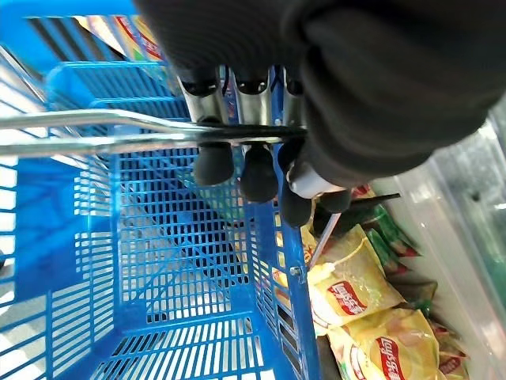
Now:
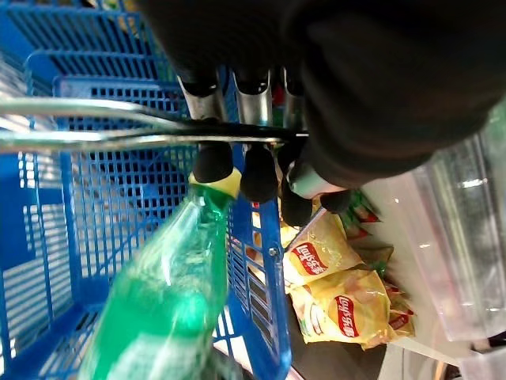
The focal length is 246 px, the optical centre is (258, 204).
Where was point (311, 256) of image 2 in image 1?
[349, 294]
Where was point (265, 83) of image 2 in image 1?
on the gripper
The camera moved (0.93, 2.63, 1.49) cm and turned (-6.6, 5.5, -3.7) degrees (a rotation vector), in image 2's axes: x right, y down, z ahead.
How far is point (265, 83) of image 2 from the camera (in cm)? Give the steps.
Match in image 1: it moves with the camera, so can't triangulate
Depth by eye ≈ 11.2 cm
